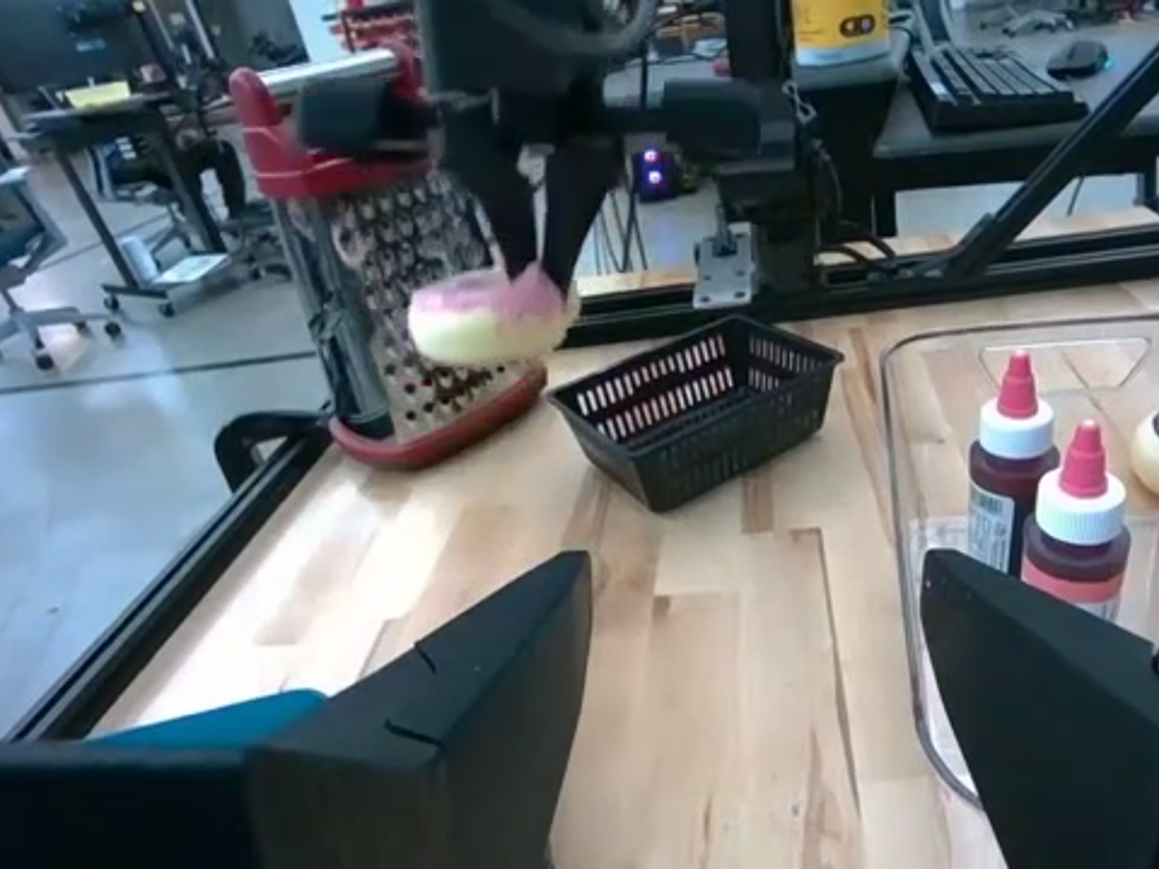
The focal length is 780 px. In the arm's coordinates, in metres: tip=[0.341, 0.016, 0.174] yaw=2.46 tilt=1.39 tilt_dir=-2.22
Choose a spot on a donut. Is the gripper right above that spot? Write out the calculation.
Donut: at (486, 317)
Spot straight below the gripper: below the image
Offset right in the image ~ -0.100 m
Offset up in the image ~ 0.214 m
Image right, in the arm's axes = (cos(yaw), sin(yaw)) = (cos(2.46), sin(2.46)) = (-0.777, 0.630)
Image up, in the arm's axes = (-sin(yaw), cos(yaw)) = (-0.630, -0.777)
Move = offset right * image right + offset up * image up = -0.100 * (-0.777, 0.630) + 0.214 * (-0.630, -0.777) = (-0.057, -0.229) m
New position = tip + move = (0.341, 0.016) + (-0.057, -0.229) = (0.284, -0.213) m
Length of the move = sqrt((-0.057)**2 + (-0.229)**2) = 0.236 m
Lined up (within 0.02 m)? 0.236 >= 0.02, so no
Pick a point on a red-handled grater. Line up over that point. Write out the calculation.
Red-handled grater: at (373, 269)
Spot straight below the gripper: below the image
Offset right in the image ~ -0.221 m
Offset up in the image ~ 0.388 m
Image right, in the arm's axes = (cos(yaw), sin(yaw)) = (cos(2.46), sin(2.46)) = (-0.777, 0.630)
Image up, in the arm's axes = (-sin(yaw), cos(yaw)) = (-0.630, -0.777)
Move = offset right * image right + offset up * image up = -0.221 * (-0.777, 0.630) + 0.388 * (-0.630, -0.777) = (-0.073, -0.441) m
New position = tip + move = (0.341, 0.016) + (-0.073, -0.441) = (0.268, -0.425) m
Length of the move = sqrt((-0.073)**2 + (-0.441)**2) = 0.447 m
Lined up already (within 0.02 m)? 0.447 >= 0.02, so no
